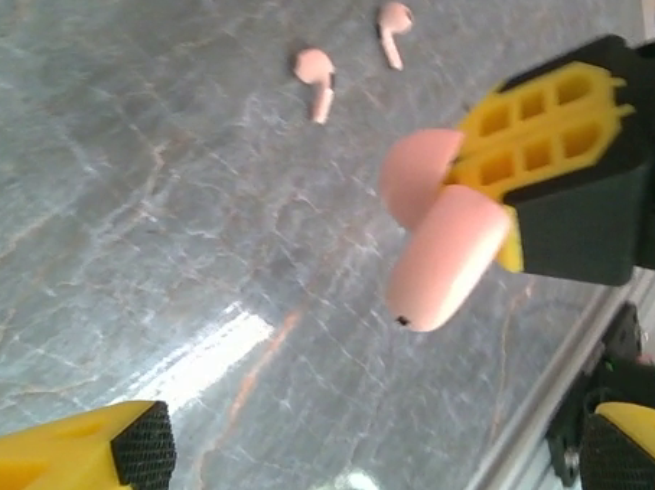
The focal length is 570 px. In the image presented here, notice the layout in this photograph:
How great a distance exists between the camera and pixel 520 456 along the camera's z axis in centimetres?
43.0

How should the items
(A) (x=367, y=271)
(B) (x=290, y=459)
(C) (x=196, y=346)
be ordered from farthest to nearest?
(A) (x=367, y=271), (B) (x=290, y=459), (C) (x=196, y=346)

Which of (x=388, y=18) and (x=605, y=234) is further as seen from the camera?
(x=388, y=18)

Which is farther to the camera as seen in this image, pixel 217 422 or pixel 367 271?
pixel 367 271

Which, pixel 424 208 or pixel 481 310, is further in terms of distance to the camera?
pixel 481 310

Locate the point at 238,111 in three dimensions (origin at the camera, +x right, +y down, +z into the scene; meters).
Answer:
(-0.036, -0.055, 0.236)

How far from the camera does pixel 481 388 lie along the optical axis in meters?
0.385

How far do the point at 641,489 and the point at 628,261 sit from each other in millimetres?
102

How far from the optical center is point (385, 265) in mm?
307

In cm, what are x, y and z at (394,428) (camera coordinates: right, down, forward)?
(3.8, 10.3, 32.2)

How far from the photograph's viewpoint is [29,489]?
0.069 m

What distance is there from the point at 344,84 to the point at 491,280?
0.183 meters

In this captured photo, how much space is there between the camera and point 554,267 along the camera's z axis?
0.166 m

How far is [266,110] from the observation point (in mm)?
245

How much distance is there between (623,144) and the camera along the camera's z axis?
0.133 m

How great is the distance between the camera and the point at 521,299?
416mm

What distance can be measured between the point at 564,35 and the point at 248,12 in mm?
310

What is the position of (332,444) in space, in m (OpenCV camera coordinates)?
(0.003, 0.100, 0.290)

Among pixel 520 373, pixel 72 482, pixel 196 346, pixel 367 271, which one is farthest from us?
pixel 520 373

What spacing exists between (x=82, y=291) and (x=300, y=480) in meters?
0.142

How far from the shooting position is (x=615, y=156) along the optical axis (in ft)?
0.436

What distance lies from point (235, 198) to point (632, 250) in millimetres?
151

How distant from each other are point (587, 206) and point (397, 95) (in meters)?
0.179
